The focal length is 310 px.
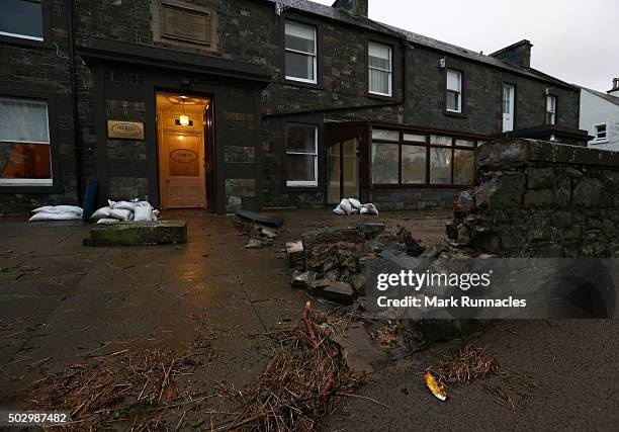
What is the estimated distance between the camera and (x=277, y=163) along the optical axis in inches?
427

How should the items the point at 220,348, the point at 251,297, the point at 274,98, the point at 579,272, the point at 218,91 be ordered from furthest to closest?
the point at 274,98 → the point at 218,91 → the point at 579,272 → the point at 251,297 → the point at 220,348

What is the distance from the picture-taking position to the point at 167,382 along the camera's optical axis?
1.62 metres

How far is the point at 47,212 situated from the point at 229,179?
4054 millimetres

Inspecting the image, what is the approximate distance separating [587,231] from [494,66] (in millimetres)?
15548

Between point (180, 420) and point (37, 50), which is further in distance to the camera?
point (37, 50)

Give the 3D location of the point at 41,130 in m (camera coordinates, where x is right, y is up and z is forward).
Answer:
(-7.44, 2.39, 8.52)

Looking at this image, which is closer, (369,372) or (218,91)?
(369,372)

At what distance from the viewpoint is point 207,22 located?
9586 mm

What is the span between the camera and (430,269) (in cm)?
259

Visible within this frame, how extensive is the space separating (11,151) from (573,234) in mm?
12104

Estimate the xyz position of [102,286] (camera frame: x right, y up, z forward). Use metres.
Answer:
(-2.00, -0.68, 2.96)

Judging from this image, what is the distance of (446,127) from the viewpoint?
1441 centimetres

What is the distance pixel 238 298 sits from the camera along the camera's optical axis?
2.79 meters

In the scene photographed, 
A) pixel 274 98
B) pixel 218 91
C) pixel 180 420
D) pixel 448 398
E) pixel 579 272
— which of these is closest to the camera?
pixel 180 420

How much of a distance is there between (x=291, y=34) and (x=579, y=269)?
11193 mm

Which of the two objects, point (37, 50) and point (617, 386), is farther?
point (37, 50)

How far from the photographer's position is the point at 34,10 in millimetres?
8320

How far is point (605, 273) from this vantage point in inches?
142

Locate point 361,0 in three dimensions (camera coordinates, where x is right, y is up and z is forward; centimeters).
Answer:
(229, 946, 1345)

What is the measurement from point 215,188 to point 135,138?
2135 millimetres

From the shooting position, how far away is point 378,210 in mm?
10500

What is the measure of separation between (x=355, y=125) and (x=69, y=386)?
413 inches
